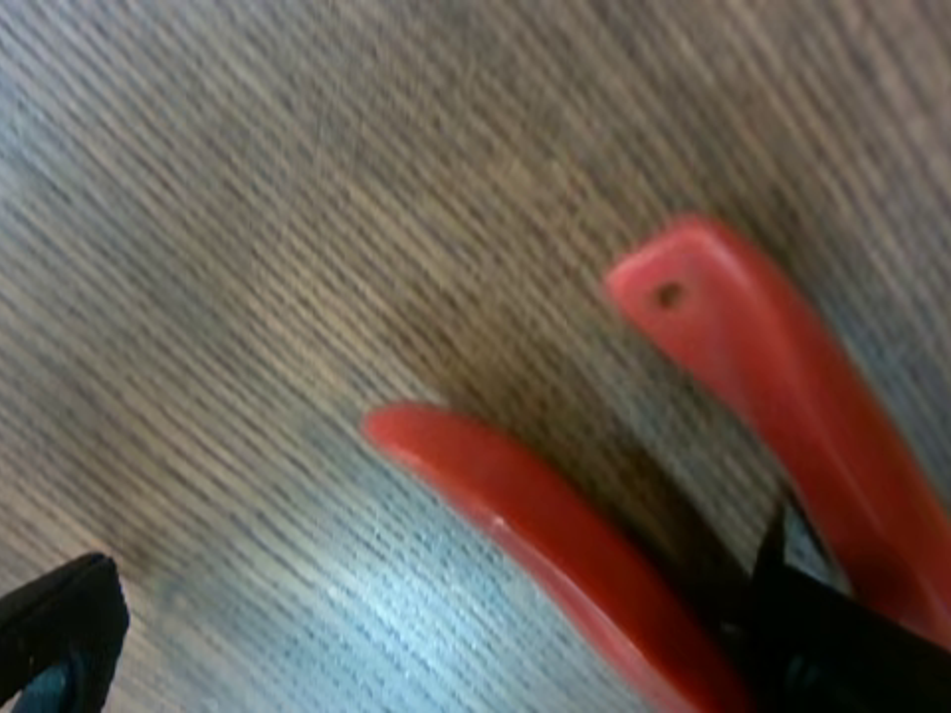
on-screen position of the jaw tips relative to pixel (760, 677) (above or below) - Above.
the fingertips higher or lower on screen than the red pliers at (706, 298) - Lower.
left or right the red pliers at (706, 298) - Right.
